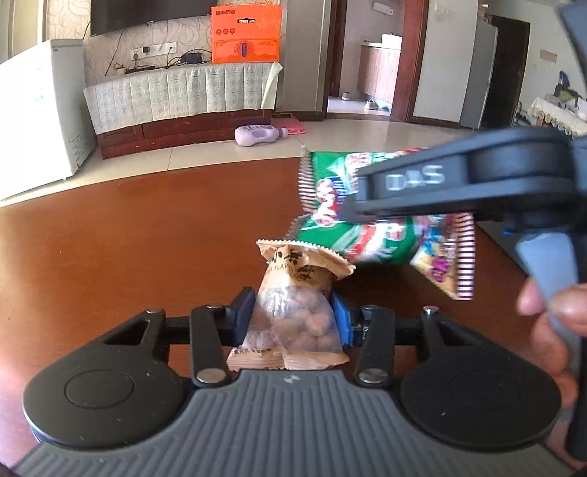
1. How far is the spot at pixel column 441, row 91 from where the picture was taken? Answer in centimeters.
About 235.9cm from the camera.
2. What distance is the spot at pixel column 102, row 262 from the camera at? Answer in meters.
Roughly 0.180m from the viewpoint.
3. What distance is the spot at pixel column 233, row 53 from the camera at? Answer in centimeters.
It's 136.6cm away.
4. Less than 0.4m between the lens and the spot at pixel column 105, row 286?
Yep.
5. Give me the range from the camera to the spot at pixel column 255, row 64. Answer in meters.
Somewhere near 1.415m.
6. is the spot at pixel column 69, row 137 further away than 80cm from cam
Yep.
